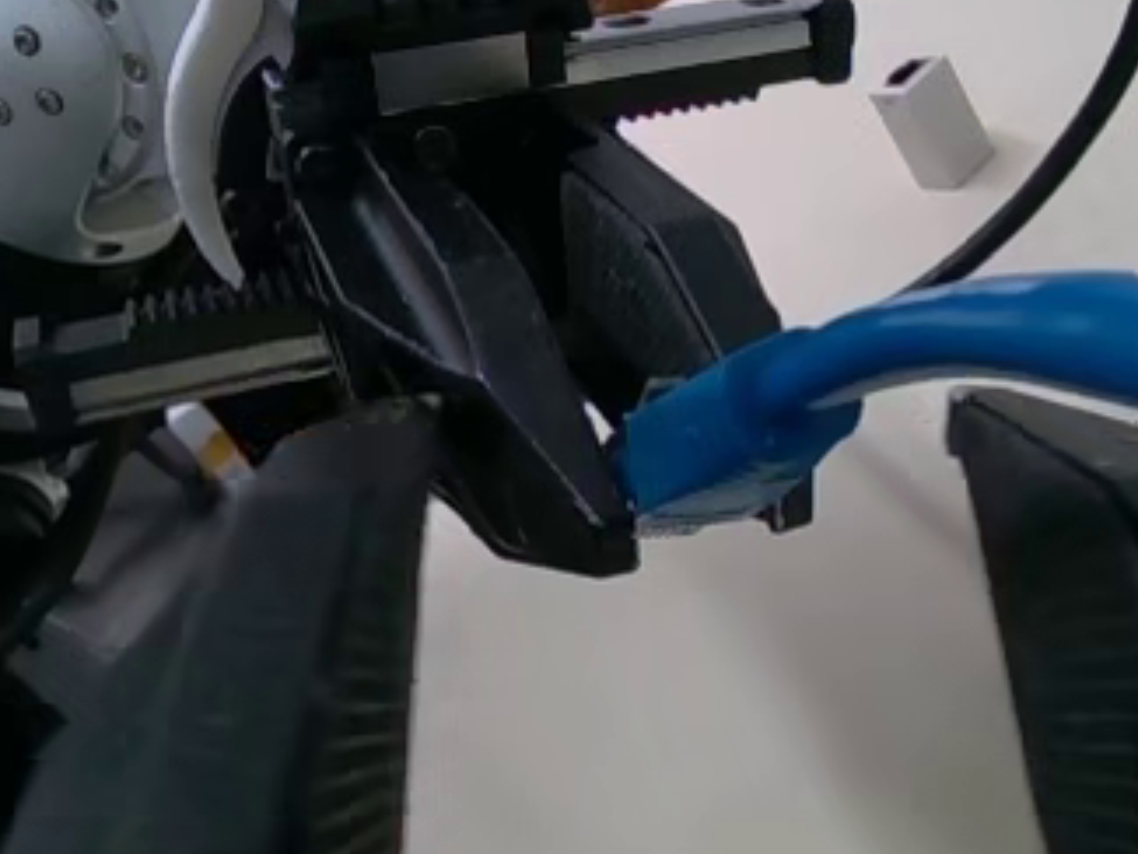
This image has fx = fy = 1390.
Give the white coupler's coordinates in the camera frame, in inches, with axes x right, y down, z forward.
(4.2, -2.3, 15.5)
